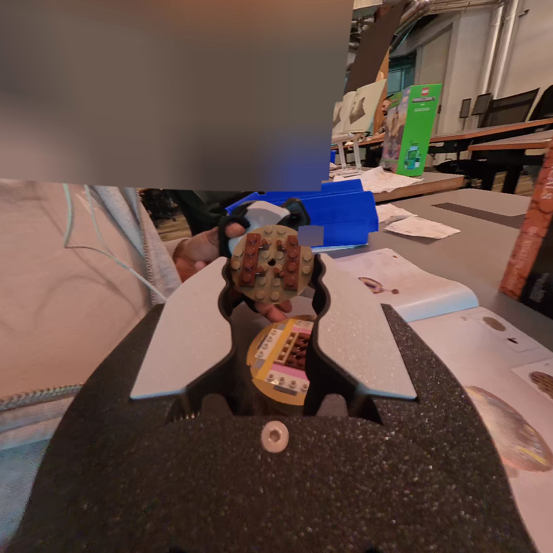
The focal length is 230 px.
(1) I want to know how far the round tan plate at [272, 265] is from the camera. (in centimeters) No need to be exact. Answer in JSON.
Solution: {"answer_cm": 13}
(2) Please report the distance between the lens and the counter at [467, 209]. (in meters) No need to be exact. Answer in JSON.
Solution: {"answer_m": 0.56}
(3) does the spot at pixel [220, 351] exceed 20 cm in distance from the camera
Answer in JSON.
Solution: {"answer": false}
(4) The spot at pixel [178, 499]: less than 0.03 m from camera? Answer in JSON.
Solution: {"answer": false}
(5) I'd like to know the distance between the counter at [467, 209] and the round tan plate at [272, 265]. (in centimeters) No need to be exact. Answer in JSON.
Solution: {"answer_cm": 65}
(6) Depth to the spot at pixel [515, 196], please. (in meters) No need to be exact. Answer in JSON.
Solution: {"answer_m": 0.59}
